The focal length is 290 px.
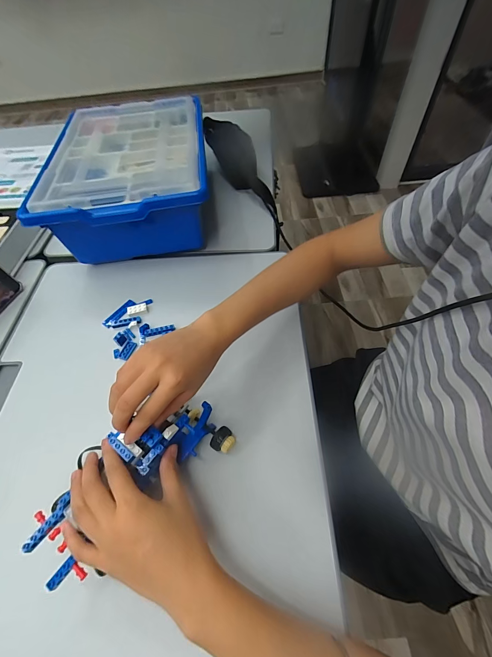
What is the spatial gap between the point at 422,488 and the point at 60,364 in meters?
0.546

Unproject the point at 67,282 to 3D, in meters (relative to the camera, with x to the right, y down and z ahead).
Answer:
(-0.343, -0.089, 0.558)

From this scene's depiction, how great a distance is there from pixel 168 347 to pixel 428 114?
251.5cm

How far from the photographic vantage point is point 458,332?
0.943 feet

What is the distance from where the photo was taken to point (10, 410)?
0.422m

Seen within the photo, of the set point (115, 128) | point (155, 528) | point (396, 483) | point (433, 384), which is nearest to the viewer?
point (155, 528)

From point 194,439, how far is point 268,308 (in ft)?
0.618

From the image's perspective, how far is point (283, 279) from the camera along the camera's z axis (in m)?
0.374

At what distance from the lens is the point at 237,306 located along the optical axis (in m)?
0.365

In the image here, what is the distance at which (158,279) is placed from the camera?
1.871 ft

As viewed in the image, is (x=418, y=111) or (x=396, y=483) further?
(x=418, y=111)

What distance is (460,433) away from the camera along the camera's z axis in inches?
11.19

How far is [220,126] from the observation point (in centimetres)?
68.6

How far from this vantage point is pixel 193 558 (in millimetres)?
243

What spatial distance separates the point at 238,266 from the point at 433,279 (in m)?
0.352

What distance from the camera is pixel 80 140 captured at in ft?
1.922

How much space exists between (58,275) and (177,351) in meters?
0.415

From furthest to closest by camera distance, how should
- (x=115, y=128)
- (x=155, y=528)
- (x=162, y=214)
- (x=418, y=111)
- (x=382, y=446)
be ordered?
(x=418, y=111) → (x=115, y=128) → (x=162, y=214) → (x=382, y=446) → (x=155, y=528)

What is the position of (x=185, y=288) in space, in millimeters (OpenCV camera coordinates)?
(-123, -80, 590)

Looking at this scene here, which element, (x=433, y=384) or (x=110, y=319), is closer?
(x=433, y=384)

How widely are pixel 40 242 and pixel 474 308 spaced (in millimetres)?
743

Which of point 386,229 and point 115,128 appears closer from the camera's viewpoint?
point 386,229

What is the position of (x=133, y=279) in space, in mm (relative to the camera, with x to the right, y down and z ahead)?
(-219, -95, 566)
